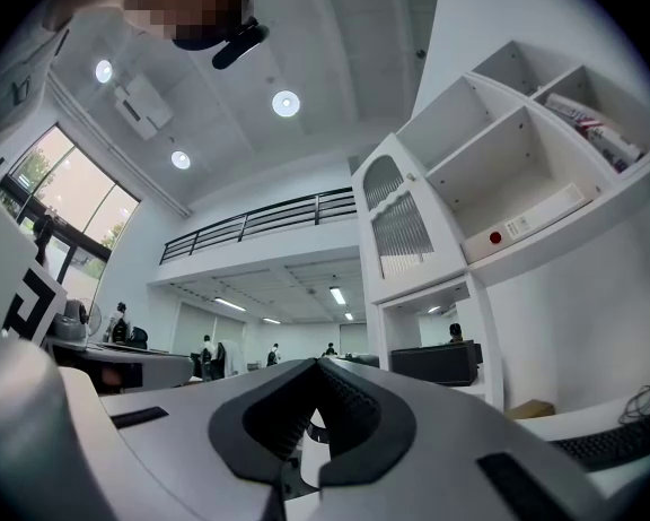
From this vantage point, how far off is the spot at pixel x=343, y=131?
about 371 cm
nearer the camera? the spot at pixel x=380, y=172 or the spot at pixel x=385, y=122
the spot at pixel x=380, y=172
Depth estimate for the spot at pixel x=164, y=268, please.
about 334 cm
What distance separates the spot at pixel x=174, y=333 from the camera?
about 361 cm
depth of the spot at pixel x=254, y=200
about 368 cm
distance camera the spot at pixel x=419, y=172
about 48 cm
